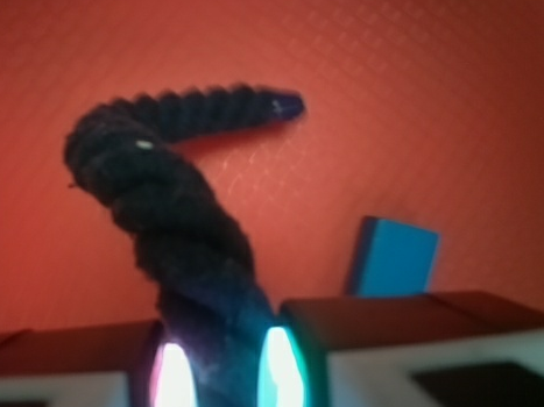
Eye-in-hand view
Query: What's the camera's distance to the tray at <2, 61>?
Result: 149mm
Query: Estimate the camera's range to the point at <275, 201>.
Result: 166mm
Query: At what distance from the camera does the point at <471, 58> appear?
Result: 184mm
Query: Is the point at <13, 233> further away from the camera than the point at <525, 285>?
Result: No
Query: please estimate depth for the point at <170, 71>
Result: 160mm
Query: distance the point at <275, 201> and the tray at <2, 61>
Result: 132mm
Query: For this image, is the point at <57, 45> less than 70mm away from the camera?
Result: No
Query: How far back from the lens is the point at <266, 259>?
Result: 165mm
